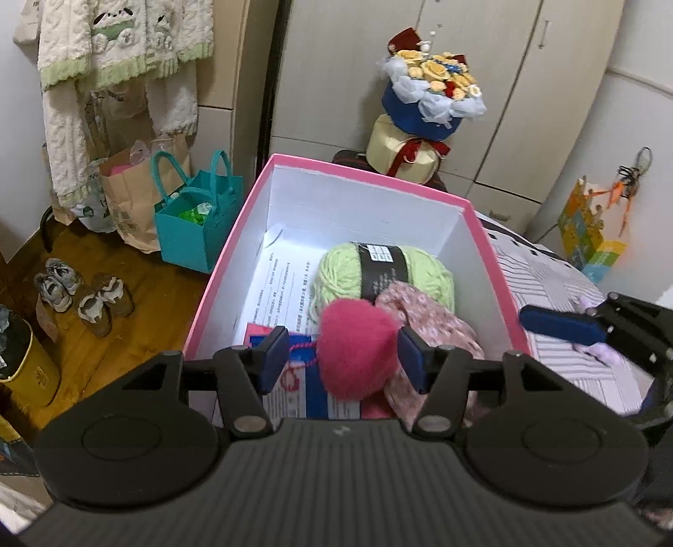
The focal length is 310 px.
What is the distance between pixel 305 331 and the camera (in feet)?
0.907

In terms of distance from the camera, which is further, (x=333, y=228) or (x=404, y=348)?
(x=333, y=228)

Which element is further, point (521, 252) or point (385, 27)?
point (385, 27)

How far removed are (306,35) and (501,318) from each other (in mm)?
862

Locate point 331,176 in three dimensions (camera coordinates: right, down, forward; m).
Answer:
(-0.008, -0.079, 0.293)

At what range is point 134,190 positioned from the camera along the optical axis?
2.560ft

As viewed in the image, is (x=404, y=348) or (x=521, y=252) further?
(x=521, y=252)

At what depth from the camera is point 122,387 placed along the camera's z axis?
68 millimetres

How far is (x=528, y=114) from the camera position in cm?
82.3

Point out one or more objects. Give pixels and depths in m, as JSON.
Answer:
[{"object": "pink pompom", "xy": [355, 345], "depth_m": 0.172}, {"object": "green yarn ball", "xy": [349, 269], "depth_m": 0.253}, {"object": "pink box", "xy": [235, 235], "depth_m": 0.202}]

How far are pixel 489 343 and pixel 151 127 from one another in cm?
122.5

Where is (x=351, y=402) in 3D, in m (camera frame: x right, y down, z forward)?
(0.007, 0.095, 0.192)

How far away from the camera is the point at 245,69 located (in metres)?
0.906

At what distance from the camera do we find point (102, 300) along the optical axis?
2.806ft

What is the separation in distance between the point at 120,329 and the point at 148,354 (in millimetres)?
156

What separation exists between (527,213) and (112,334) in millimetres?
1613

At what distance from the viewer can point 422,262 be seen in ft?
0.884

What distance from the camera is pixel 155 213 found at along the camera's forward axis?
76.6 cm
